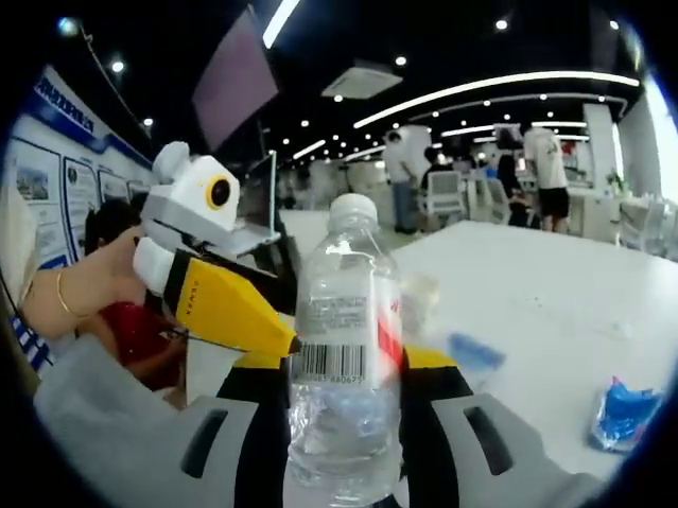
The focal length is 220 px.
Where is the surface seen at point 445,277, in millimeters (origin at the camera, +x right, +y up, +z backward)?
(259, -58, -508)

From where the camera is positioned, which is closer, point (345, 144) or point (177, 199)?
point (177, 199)

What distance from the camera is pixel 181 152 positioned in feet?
0.41

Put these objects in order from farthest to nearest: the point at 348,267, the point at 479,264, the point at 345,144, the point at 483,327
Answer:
the point at 345,144 > the point at 479,264 > the point at 483,327 > the point at 348,267

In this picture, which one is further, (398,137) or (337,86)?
(398,137)

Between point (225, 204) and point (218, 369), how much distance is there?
316 millimetres

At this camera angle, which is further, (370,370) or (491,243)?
(491,243)

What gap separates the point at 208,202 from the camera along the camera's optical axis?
5.74 inches

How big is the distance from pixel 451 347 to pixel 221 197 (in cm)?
31.9

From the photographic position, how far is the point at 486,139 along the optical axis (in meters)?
3.96

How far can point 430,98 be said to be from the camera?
3.32 metres

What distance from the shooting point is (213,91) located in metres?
0.59

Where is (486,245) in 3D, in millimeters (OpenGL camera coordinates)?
(490, 27, -635)

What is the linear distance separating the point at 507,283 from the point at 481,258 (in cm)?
16.9

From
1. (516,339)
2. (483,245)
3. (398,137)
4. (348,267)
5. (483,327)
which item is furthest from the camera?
(398,137)

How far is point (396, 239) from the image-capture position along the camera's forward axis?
3.57 metres

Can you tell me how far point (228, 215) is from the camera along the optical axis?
17.0cm

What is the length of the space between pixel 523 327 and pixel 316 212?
1.99 m

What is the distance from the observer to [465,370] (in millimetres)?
224

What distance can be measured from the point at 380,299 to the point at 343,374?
0.04 metres

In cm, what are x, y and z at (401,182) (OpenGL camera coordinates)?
(97.8, 111.3, -331.2)

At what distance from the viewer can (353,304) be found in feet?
0.30

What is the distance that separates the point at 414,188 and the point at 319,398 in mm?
3324
